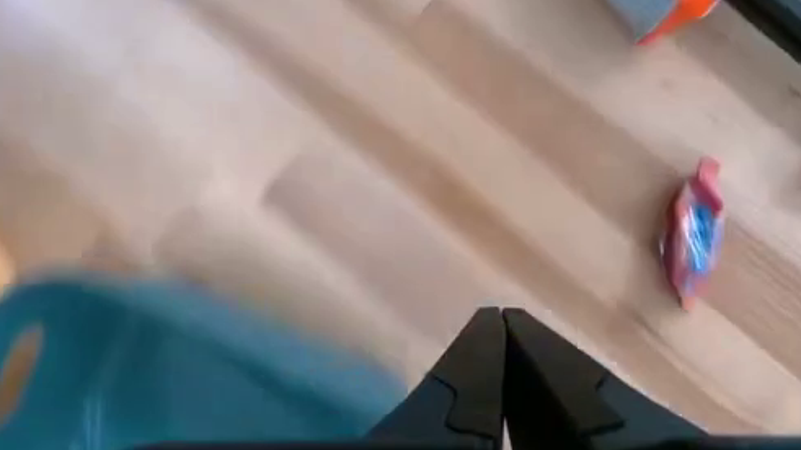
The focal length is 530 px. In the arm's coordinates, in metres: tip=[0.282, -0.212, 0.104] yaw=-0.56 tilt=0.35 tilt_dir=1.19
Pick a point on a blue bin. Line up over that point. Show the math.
Blue bin: at (139, 370)
Spot straight below the gripper: (500, 279)
Error right in the image ≈ -0.153 m
Error up in the image ≈ -0.039 m
Image right, in the arm's axes = (cos(yaw), sin(yaw)) = (cos(-0.56), sin(-0.56)) = (0.847, -0.531)
Image up, in the arm's axes = (-sin(yaw), cos(yaw)) = (0.531, 0.847)
Move = error right * image right + error up * image up = -0.153 * (0.847, -0.531) + (-0.039) * (0.531, 0.847) = (-0.150, 0.048) m
New position = tip + move = (0.282, -0.212) + (-0.150, 0.048) = (0.132, -0.164) m
Length of the move = sqrt((-0.150)^2 + 0.048^2) = 0.157 m
Already lined up (within 0.02 m)? 0.157 >= 0.02, so no
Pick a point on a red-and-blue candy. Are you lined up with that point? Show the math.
Red-and-blue candy: at (692, 230)
Spot straight below the gripper: (500, 279)
Error right in the image ≈ 0.076 m
Error up in the image ≈ 0.020 m
Image right, in the arm's axes = (cos(yaw), sin(yaw)) = (cos(-0.56), sin(-0.56)) = (0.847, -0.531)
Image up, in the arm's axes = (-sin(yaw), cos(yaw)) = (0.531, 0.847)
Move = error right * image right + error up * image up = 0.076 * (0.847, -0.531) + 0.020 * (0.531, 0.847) = (0.075, -0.023) m
New position = tip + move = (0.282, -0.212) + (0.075, -0.023) = (0.357, -0.235) m
Length of the move = sqrt(0.075^2 + (-0.023)^2) = 0.078 m
Lined up (within 0.02 m)? 0.078 >= 0.02, so no
